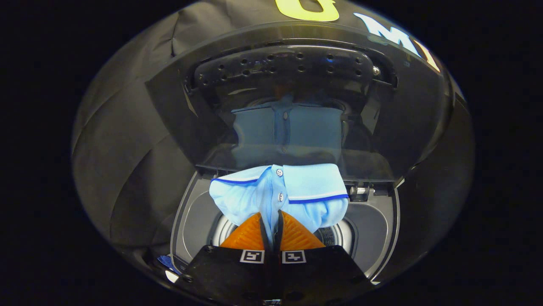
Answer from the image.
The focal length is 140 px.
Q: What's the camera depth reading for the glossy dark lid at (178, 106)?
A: ~6.0 in
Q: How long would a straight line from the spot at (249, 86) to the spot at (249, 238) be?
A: ~6.3 in
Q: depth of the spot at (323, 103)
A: ~5.1 in
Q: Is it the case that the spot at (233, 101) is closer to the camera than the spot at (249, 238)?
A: no
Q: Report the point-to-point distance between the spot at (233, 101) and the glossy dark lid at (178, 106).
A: ~3.9 in
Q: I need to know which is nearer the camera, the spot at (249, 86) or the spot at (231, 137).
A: the spot at (249, 86)
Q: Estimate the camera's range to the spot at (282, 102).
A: ~5.4 in
